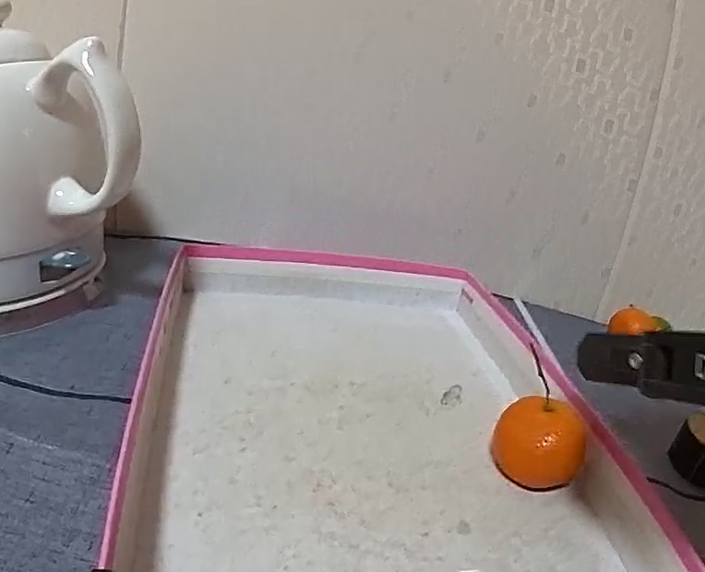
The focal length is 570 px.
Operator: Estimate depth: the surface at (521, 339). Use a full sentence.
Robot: The surface at (521, 339) is at a depth of 29.7 cm.
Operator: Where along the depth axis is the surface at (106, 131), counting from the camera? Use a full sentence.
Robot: Relative to the camera, the surface at (106, 131) sits at a depth of 24.0 cm.
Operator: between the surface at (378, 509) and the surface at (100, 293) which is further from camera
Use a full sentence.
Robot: Of the surface at (378, 509) and the surface at (100, 293), the more remote from the camera is the surface at (100, 293).
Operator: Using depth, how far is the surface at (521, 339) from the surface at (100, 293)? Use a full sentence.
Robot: A string stretched from the surface at (521, 339) to the surface at (100, 293) would measure 24.7 cm.
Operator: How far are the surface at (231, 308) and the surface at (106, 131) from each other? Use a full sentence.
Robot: From the surface at (231, 308) to the surface at (106, 131) it is 12.9 cm.
